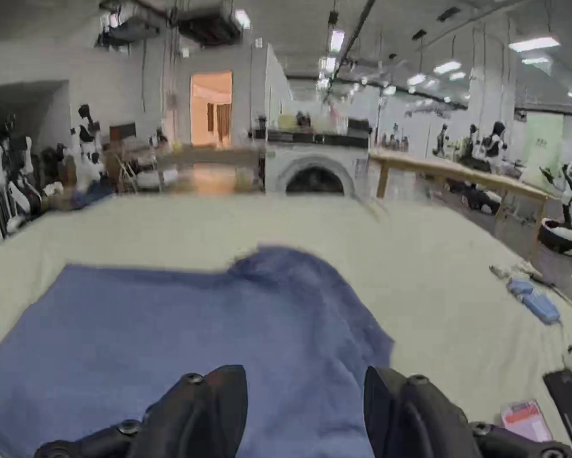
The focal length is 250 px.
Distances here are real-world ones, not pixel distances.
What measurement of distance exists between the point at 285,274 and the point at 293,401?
8.65 inches

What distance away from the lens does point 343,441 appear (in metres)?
0.167

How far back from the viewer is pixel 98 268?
45.1cm

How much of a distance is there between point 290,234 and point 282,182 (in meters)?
0.860

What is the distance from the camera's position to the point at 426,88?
20.757 feet

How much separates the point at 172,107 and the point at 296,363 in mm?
6877

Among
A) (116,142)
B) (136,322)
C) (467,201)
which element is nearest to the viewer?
(136,322)

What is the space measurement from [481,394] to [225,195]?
1025 millimetres

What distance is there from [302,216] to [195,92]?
6.672 metres

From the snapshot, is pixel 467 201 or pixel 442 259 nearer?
pixel 442 259

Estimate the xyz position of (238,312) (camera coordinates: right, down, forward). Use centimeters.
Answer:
(-7.2, 12.2, 35.1)

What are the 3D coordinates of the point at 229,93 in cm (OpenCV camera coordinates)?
(-146.3, -345.5, 566.7)

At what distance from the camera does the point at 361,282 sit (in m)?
0.438

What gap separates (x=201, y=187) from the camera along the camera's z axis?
6.007ft

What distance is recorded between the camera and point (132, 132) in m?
4.718

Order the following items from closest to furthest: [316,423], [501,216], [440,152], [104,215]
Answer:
[316,423] < [104,215] < [501,216] < [440,152]

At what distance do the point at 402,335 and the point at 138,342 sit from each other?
38.2 centimetres

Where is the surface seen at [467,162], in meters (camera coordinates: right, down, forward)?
(1.516, -0.616, 1.697)

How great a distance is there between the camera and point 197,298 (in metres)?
0.378

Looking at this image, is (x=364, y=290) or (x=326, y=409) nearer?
(x=326, y=409)

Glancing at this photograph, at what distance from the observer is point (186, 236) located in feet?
2.055

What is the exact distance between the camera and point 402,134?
7.054 m
